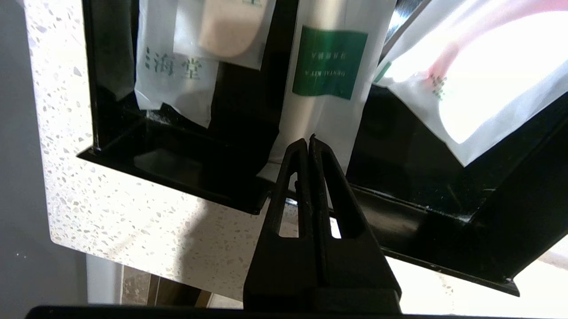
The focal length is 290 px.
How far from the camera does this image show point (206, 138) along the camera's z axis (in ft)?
0.526

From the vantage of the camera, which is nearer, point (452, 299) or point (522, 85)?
point (522, 85)

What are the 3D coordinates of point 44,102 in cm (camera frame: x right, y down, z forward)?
(-14.3, -3.6, 17.0)

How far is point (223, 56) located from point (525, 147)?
14.9 cm

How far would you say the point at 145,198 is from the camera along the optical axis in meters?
0.197

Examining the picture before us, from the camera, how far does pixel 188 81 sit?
0.131 m

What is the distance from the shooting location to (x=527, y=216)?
5.26 inches

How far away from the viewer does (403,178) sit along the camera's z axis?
159 millimetres

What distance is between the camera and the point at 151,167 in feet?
0.424

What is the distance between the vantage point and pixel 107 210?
20.6cm

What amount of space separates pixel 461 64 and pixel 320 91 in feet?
0.186

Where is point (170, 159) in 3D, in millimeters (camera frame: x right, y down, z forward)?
(-55, -2, 140)

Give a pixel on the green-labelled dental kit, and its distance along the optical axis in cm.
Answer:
(328, 66), 12.3 cm

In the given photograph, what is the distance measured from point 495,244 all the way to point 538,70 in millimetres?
85

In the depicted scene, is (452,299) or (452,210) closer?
(452,210)

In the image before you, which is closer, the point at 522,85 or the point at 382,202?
the point at 522,85

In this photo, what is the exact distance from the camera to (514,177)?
0.478 feet

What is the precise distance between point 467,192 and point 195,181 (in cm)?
14.3
